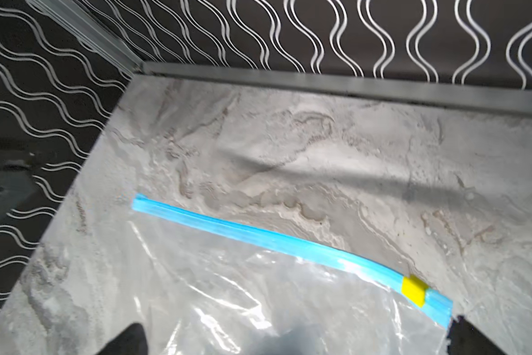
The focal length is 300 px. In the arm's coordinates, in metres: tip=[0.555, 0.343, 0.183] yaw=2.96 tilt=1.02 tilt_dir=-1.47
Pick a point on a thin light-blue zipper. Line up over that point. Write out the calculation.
Thin light-blue zipper: pixel (256, 232)
Going straight down, the gripper lands at: (387, 339)
Error right in the picture ~ -0.114 m
Error up in the picture ~ 0.089 m
Picture right, in the arm's axes = (cos(yaw), sin(yaw)) = (cos(2.96), sin(2.96)) = (-0.984, 0.181)
Picture up, in the arm's axes = (-sin(yaw), cos(yaw)) = (-0.181, -0.984)
Move = error right * picture right + error up * picture up = -0.114 * (-0.984, 0.181) + 0.089 * (-0.181, -0.984) = (0.096, -0.108) m
Target = tip + move = (0.555, 0.343) + (0.096, -0.108) = (0.651, 0.235) m
Distance to move = sqrt(0.096**2 + (-0.108)**2) = 0.144 m
Lined up before moving (within 0.02 m)? 0.144 >= 0.02, so no
